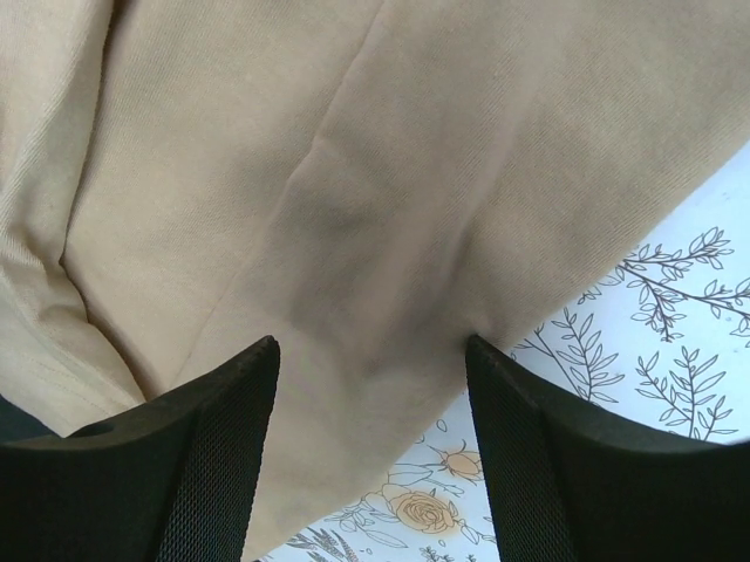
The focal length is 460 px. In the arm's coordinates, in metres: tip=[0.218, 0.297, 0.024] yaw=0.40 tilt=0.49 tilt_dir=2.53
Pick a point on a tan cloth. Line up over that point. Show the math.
Tan cloth: at (368, 182)
Where the gripper would land: (378, 331)
Offset right in the image ≈ -0.002 m
Offset up in the image ≈ 0.052 m
Image right, in the arm's axes = (cos(yaw), sin(yaw)) = (cos(0.40), sin(0.40)) = (0.921, 0.389)
Image up, in the arm's axes = (-sin(yaw), cos(yaw)) = (-0.389, 0.921)
Move = offset right × image right + offset up × image up = -0.002 × (0.921, 0.389) + 0.052 × (-0.389, 0.921) = (-0.022, 0.047) m
Target = tip + move = (0.218, 0.297) + (-0.022, 0.047) = (0.196, 0.344) m
Length of the move = √((-0.022)² + 0.047²) = 0.052 m
Lined up before moving (within 0.02 m)? 0.052 ≥ 0.02, so no
